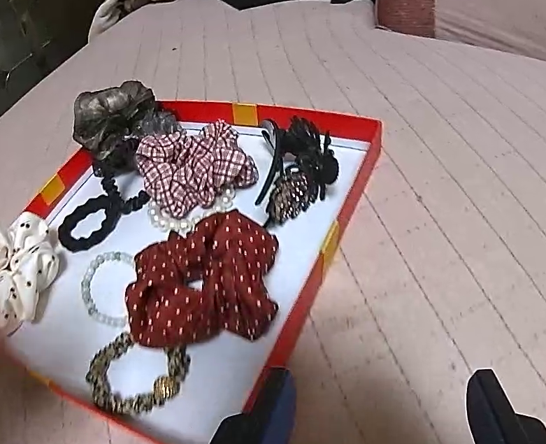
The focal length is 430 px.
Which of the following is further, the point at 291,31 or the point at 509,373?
the point at 291,31

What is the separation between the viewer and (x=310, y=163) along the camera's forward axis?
0.942 ft

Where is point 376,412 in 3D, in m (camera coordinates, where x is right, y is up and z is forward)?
(0.049, -0.095, 0.194)

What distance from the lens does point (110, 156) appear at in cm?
34.8

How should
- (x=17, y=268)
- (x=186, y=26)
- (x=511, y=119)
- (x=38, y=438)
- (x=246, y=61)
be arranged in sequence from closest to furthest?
(x=38, y=438) → (x=17, y=268) → (x=511, y=119) → (x=246, y=61) → (x=186, y=26)

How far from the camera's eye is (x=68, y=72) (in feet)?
2.202

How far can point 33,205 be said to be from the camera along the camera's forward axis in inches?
13.37

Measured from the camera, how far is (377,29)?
55.0 cm

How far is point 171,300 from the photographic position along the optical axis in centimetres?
22.4

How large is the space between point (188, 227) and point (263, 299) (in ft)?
0.352

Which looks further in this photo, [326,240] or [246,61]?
[246,61]

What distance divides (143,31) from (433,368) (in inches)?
28.11

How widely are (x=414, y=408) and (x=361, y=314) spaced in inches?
2.51

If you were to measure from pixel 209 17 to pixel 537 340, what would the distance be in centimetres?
64.5

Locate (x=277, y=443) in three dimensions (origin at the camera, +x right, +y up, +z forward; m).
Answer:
(-0.001, -0.052, 0.093)

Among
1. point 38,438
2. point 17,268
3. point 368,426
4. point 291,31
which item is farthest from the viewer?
point 291,31

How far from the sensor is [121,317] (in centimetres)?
26.0

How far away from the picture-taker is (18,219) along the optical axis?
0.304 metres

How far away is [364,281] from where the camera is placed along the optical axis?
25.3 centimetres

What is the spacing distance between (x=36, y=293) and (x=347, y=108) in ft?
1.009

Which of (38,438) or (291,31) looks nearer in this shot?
(38,438)

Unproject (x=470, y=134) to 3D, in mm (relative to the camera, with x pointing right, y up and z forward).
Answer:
(165, 79, 335)

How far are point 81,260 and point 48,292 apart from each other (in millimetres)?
36
